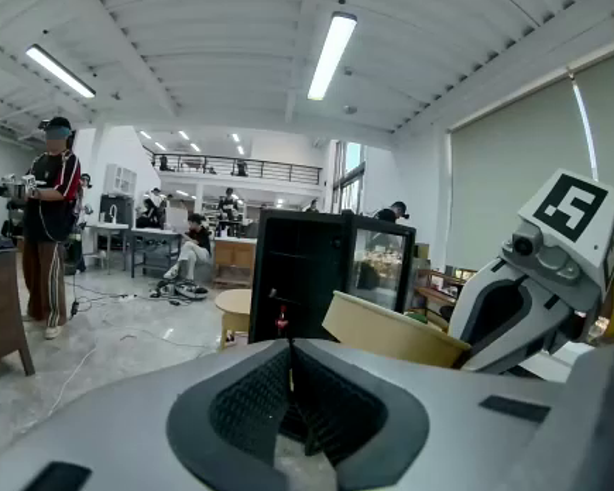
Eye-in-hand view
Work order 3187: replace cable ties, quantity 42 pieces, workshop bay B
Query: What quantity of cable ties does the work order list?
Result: 42 pieces
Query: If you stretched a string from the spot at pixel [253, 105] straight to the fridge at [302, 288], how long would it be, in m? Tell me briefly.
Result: About 3.30 metres, straight-line.
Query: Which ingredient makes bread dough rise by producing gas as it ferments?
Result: Yeast
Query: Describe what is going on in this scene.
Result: This is a bright, white-walled workshop or lab with a high ceiling, a shiny floor and an upper level behind a railing. A robot gripper fills the bottom of the view, with a small black fridge standing open just beyond it and another gripper with a black-and-white marker on the right. Several people are around the room, including one standing on the left with something over their eyes and another sitting low near some desks.
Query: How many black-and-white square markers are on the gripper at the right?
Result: One
